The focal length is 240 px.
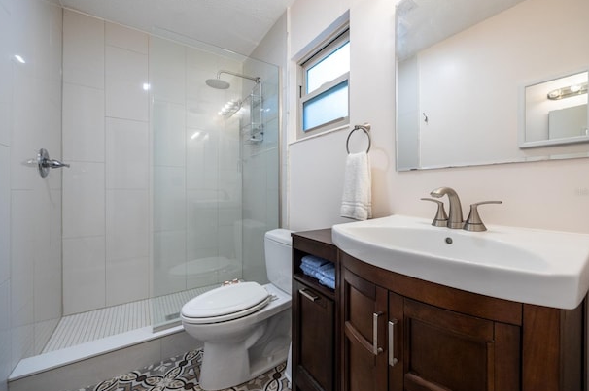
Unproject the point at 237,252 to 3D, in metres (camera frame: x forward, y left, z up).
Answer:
(2.19, 0.51, -0.51)

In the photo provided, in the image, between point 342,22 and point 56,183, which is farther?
point 56,183

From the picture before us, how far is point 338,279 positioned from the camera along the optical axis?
836 mm

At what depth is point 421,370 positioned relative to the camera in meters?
0.54

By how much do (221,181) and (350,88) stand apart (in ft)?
4.40

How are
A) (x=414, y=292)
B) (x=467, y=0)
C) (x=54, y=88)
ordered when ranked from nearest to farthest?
(x=414, y=292) < (x=467, y=0) < (x=54, y=88)

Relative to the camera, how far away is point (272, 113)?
1.98 metres

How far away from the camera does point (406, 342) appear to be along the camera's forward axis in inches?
21.9

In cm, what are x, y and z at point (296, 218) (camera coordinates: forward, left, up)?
(170, -2, -16)

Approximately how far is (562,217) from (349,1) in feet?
4.37

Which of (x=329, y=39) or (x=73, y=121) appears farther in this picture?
(x=73, y=121)

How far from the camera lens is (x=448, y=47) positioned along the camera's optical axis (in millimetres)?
914

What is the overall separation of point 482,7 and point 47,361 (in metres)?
2.50

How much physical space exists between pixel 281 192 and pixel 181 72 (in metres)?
1.21

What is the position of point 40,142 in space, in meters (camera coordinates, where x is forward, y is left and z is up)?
(1.48, 1.53, 0.32)

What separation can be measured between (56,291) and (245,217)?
1.39 m

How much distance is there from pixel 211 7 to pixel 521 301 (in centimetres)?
224

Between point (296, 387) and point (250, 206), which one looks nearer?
point (296, 387)

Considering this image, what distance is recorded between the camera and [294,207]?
1.74 meters

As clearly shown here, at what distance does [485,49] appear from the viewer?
82cm

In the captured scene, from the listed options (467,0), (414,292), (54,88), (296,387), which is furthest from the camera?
(54,88)

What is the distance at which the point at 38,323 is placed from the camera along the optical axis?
56.7 inches

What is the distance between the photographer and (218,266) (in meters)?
2.12
